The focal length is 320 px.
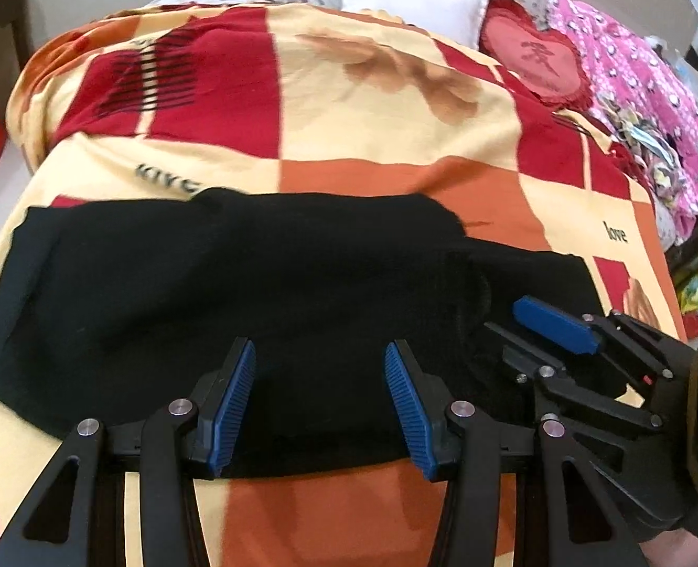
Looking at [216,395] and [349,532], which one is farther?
[349,532]

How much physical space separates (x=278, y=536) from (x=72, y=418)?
0.111 meters

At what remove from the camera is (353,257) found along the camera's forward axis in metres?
0.166

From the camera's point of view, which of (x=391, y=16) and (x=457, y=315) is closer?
(x=457, y=315)

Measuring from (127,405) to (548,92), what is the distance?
1.027m

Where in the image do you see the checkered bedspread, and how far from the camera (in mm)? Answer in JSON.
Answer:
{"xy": [375, 137], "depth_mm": 255}

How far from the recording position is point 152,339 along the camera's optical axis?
0.124 meters

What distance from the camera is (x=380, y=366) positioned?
0.151 metres

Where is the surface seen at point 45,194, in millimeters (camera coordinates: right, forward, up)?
(-239, 164, 69)

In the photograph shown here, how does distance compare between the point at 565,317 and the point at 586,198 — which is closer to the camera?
the point at 565,317

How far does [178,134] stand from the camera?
0.721ft

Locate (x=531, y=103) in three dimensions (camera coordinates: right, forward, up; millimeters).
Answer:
(223, 295, 207)

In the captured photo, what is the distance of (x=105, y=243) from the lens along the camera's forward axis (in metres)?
0.135

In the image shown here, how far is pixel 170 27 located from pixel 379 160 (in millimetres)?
446

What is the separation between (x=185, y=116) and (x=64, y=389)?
0.241 metres

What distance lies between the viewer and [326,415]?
0.451 feet

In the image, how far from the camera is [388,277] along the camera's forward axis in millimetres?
168

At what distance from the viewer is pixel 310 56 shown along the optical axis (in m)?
0.240
